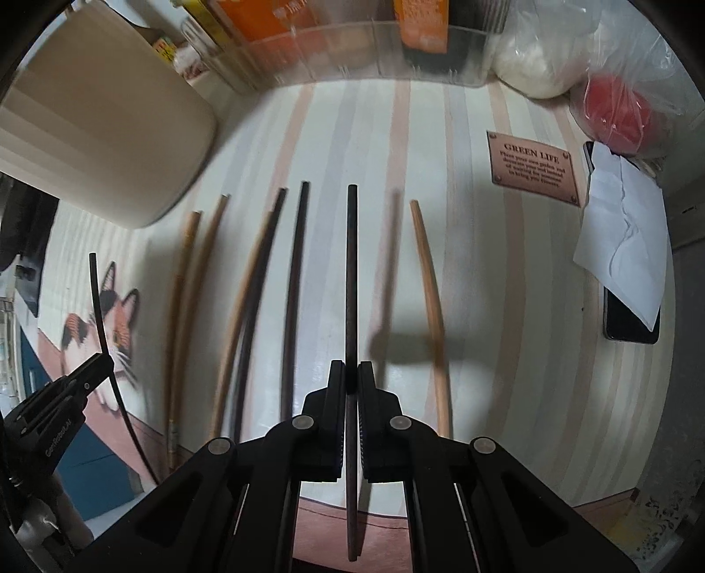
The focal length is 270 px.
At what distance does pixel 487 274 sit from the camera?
145 mm

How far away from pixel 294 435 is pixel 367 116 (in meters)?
0.203

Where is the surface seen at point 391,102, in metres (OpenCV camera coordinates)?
(0.031, -0.152, 0.168)

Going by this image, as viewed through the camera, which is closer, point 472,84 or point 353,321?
point 353,321

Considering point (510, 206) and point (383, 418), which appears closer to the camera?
point (383, 418)

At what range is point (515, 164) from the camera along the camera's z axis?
146 millimetres

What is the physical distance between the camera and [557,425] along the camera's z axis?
12.5 centimetres

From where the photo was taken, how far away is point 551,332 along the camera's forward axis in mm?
133

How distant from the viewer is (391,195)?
0.160 m

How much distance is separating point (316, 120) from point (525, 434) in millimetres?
265

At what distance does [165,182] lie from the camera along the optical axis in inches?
6.75

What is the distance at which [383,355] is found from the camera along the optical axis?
0.152 metres

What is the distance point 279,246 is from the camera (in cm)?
17.1

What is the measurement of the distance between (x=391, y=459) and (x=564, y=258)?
160 millimetres

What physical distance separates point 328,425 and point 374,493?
107 millimetres

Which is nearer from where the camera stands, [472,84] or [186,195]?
[472,84]

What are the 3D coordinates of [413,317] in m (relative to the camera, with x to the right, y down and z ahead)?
(0.035, 0.010, 0.151)

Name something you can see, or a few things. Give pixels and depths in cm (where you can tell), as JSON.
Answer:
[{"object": "plastic bag", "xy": [617, 110]}, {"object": "striped mat", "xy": [484, 308], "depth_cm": 14.3}]
